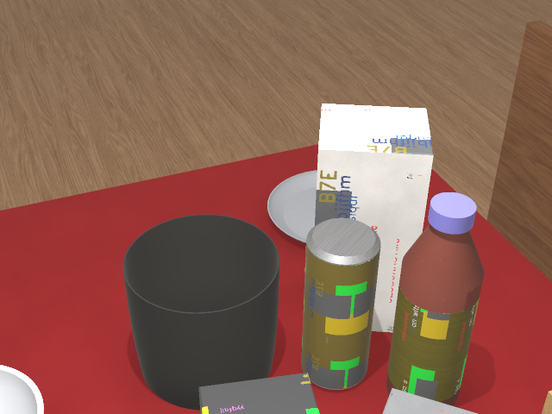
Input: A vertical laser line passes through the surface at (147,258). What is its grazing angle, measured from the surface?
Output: 0 deg
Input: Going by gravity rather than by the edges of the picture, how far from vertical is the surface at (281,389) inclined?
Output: 90 deg
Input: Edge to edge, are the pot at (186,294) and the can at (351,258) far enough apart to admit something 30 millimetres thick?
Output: no
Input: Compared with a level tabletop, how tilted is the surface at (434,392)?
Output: 90 deg
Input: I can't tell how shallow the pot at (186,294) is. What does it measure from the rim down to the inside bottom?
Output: 100 millimetres
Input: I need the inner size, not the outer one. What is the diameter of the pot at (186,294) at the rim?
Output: 113 millimetres
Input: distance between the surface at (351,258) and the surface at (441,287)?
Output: 63 millimetres
